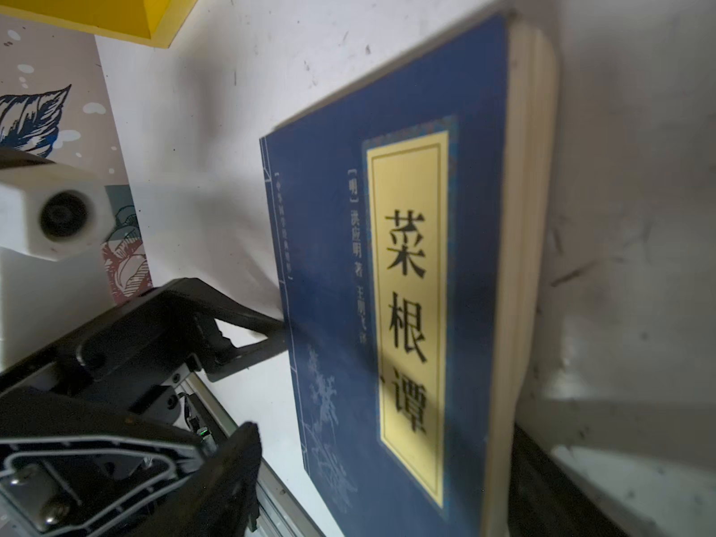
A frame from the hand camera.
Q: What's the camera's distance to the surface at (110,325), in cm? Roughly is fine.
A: Estimated at 16 cm.
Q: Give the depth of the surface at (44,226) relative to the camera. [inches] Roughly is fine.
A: Around 5 in.
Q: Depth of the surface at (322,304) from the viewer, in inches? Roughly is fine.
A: It's 5 in away.
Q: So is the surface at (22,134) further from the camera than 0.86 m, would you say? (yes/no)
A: No
